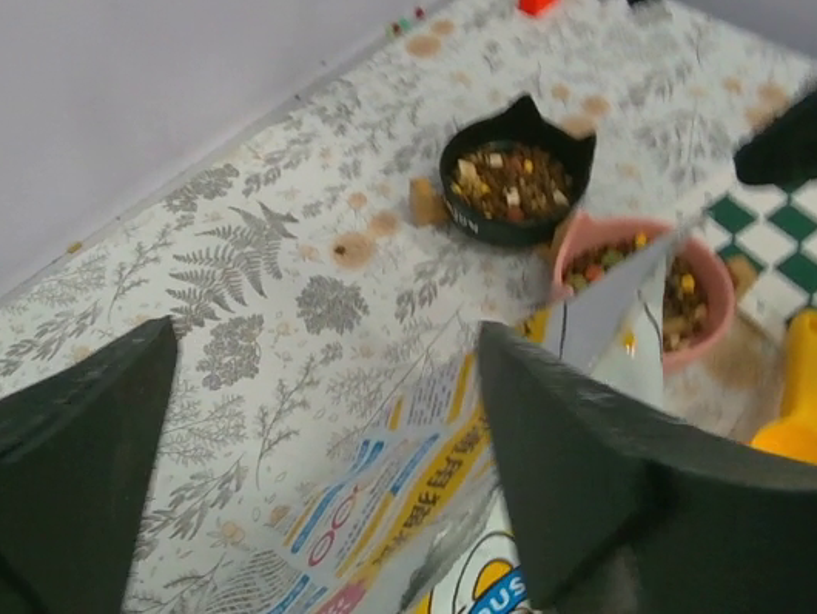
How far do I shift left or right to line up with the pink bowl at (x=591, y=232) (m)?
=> 0.208 meters to the right
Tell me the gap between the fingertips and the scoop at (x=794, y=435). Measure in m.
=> 0.432 meters
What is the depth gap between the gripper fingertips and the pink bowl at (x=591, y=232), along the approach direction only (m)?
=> 0.270 meters
